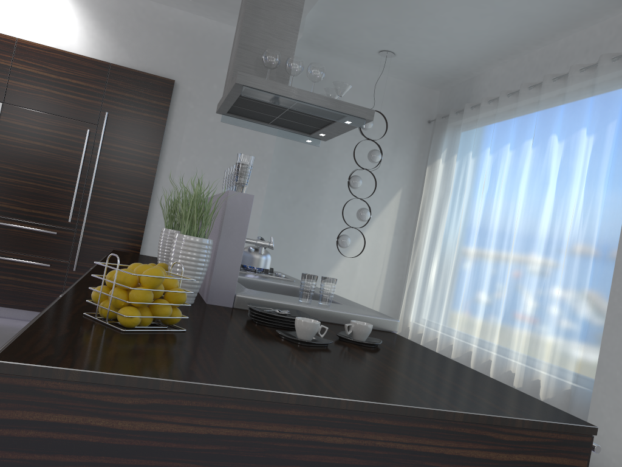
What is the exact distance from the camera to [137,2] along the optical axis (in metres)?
5.17

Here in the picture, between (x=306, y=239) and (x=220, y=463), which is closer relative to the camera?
(x=220, y=463)

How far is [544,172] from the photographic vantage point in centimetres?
481

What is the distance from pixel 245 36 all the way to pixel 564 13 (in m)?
2.83

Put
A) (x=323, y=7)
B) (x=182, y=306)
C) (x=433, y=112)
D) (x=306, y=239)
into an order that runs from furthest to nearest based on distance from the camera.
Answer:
(x=433, y=112)
(x=306, y=239)
(x=323, y=7)
(x=182, y=306)

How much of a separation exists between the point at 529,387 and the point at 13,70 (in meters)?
5.25

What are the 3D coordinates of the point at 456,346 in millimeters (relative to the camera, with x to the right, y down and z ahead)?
(1478, 1145, 5474)

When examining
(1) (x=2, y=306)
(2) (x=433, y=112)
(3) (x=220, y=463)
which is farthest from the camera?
(2) (x=433, y=112)

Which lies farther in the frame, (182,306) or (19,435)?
(182,306)

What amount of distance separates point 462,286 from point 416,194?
1747mm

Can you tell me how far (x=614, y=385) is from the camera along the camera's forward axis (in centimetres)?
361

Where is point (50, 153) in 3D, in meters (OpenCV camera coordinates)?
(-2.38, -0.73, 4.93)

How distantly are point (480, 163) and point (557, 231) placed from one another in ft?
4.88

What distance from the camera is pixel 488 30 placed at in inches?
202

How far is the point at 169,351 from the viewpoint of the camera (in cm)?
118

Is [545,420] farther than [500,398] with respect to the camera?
No

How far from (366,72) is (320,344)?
5746 mm

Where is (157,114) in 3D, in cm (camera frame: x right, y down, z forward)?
(-148, -114, 519)

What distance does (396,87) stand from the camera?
22.7 feet

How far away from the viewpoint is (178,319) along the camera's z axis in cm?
144

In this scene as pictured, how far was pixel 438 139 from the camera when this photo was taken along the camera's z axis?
6.73 meters

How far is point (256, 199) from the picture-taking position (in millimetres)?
5559

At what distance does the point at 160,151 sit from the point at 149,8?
1.39 m
